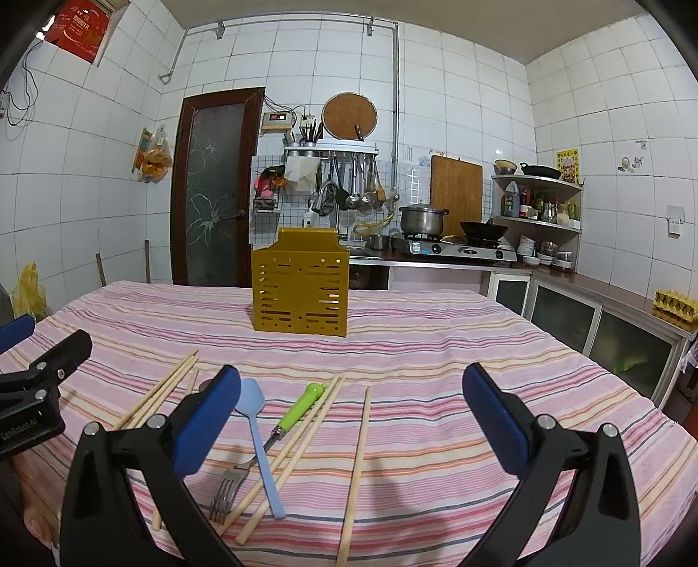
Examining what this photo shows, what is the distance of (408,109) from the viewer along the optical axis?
157.6 centimetres

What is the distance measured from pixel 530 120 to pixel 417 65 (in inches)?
44.88

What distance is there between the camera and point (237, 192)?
1.61 metres

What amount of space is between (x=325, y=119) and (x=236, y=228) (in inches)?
37.27

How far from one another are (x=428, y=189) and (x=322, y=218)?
76.7 cm

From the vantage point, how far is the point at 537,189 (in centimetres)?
159.0

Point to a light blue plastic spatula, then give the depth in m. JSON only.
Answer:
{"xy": [258, 431], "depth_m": 0.197}

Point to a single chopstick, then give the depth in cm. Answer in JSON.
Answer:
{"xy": [358, 467], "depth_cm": 17.2}

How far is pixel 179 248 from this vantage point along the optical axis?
1657 mm

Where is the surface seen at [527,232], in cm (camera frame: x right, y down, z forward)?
(140.0, -43.0, 176.7)

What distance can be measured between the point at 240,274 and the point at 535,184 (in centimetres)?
223.4

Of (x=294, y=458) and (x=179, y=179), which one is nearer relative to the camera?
(x=294, y=458)

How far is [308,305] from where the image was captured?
409 millimetres

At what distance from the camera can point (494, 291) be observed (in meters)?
1.34

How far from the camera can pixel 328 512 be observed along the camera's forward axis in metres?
0.13

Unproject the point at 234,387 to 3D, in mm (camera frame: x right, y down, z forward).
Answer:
(-48, 41, 98)

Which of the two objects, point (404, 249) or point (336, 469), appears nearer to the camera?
point (336, 469)

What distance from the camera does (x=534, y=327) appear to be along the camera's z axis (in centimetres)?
41.6

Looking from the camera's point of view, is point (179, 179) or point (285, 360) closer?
point (285, 360)
